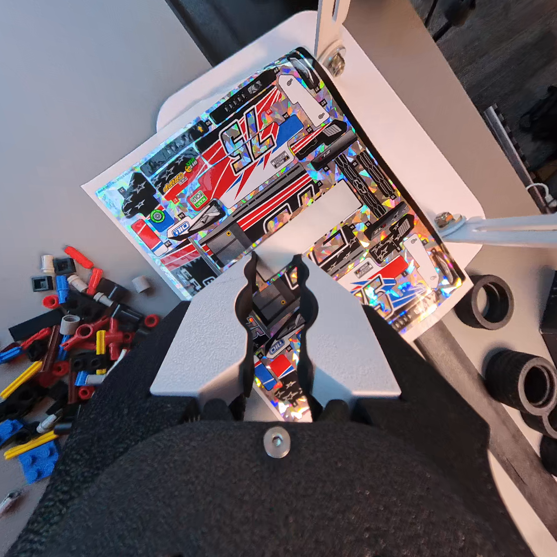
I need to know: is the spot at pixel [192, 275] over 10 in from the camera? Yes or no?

no

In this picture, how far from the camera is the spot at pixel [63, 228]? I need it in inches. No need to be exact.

roughly 5 in

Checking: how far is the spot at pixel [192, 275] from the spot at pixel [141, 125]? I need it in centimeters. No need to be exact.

roughly 10 cm

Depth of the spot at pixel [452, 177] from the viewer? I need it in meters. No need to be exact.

roughly 0.19 m

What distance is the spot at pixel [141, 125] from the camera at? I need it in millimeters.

roughly 146 mm

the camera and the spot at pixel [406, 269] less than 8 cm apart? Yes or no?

no

